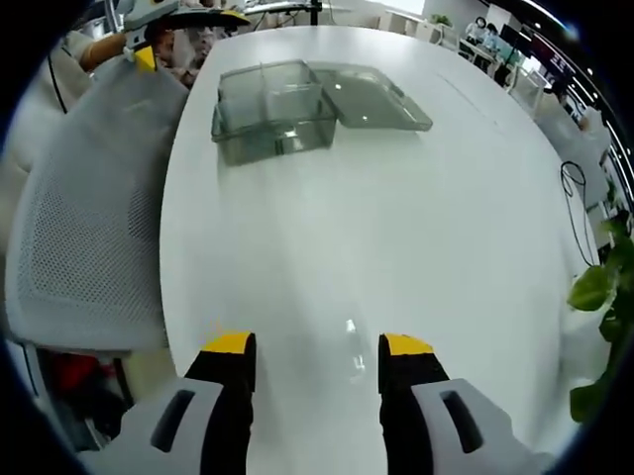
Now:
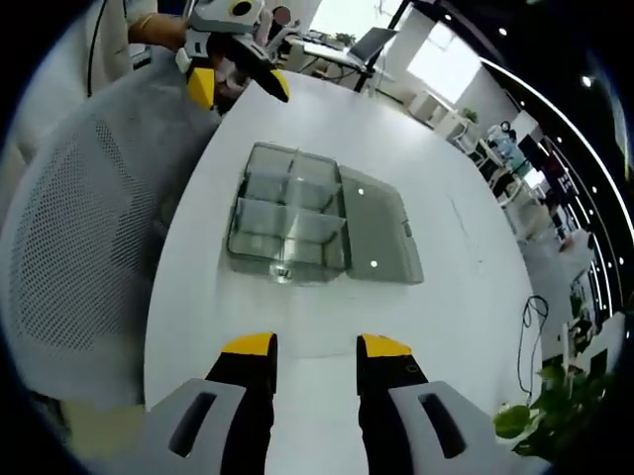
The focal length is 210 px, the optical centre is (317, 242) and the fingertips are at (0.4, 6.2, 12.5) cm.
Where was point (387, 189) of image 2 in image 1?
[365, 69]
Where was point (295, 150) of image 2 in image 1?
[260, 65]
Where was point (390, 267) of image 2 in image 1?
[387, 118]
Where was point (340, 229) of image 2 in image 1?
[321, 95]
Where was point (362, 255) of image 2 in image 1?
[352, 111]
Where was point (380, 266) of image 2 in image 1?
[375, 118]
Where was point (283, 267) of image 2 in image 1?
[280, 146]
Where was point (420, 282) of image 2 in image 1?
[429, 126]
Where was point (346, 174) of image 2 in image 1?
[316, 67]
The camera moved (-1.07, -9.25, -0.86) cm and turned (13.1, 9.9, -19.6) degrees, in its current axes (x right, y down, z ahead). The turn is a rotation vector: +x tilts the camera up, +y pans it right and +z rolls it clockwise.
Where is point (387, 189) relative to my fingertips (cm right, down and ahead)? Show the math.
Same point in image 1: (365, 69)
Lens distortion: too large to triangulate
Depth by eye ≈ 31.7 cm
Right of the camera ≈ 11.3 cm
Down from the camera ≈ -8.5 cm
Offset = (right, down, depth) - fingertips = (11.3, -8.5, 31.7) - (0.4, 6.2, 12.5) = (10.9, -14.7, 19.2) cm
If I closed now, would that point be between the fingertips? no
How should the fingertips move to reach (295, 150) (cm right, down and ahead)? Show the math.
Same point in image 1: (260, 65)
Lens distortion: too large to triangulate
Depth by eye ≈ 25.6 cm
Right of the camera ≈ -2.9 cm
Down from the camera ≈ -12.0 cm
Offset = (right, down, depth) - fingertips = (-2.9, -12.0, 25.6) - (0.4, 6.2, 12.5) = (-3.3, -18.2, 13.1) cm
If I closed now, would that point be between the fingertips? no
